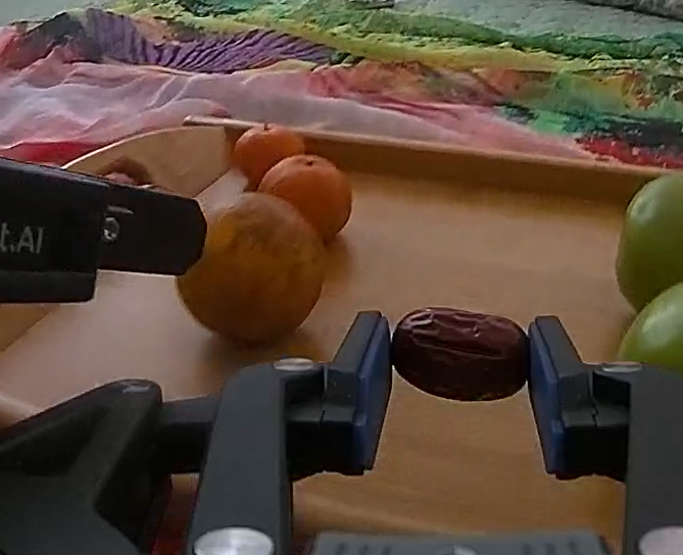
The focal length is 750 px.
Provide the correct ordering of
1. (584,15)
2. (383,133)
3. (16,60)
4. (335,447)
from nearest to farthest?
(335,447) → (383,133) → (16,60) → (584,15)

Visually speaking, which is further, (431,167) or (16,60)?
(16,60)

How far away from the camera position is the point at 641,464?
0.073 meters

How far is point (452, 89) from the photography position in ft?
1.720

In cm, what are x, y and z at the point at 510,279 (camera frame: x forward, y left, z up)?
(29.9, -6.7, -0.1)

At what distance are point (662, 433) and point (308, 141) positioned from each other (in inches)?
13.43

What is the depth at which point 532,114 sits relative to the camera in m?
0.488

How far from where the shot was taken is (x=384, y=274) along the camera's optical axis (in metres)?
0.307

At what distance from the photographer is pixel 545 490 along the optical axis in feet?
0.661

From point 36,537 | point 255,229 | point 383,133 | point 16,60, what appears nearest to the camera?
point 36,537

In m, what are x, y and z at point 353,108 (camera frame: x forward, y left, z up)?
(0.462, -0.007, 0.104)

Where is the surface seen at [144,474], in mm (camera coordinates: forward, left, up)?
(86, 23, -24)

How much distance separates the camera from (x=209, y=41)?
2.177 ft

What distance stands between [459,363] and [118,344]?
16.6cm

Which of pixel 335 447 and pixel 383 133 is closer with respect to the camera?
pixel 335 447

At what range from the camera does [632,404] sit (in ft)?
0.287

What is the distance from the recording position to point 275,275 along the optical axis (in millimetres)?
244

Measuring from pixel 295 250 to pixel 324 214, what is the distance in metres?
0.071

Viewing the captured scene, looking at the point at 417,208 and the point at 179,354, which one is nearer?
the point at 179,354

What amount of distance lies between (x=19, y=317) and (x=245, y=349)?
0.090 meters

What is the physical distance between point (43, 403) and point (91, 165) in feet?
0.441

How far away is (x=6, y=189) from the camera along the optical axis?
0.098 m

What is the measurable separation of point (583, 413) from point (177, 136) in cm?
32.6
